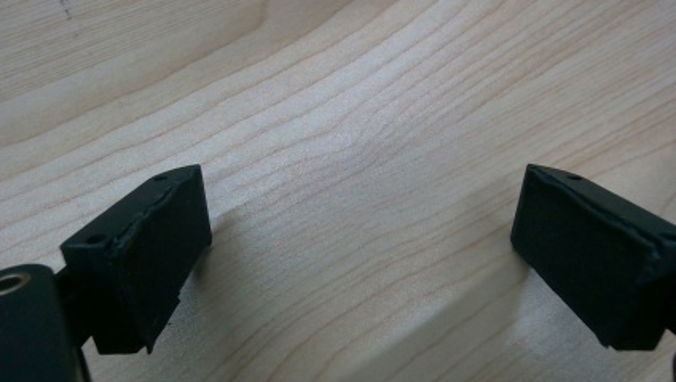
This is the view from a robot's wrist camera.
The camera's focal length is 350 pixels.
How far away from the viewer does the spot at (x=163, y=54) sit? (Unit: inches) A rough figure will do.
About 5 in from the camera.

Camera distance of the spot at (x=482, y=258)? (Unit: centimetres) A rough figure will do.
10 cm.

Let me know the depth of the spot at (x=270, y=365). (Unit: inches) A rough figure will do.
3 in, roughly.

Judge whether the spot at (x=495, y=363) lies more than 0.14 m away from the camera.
no

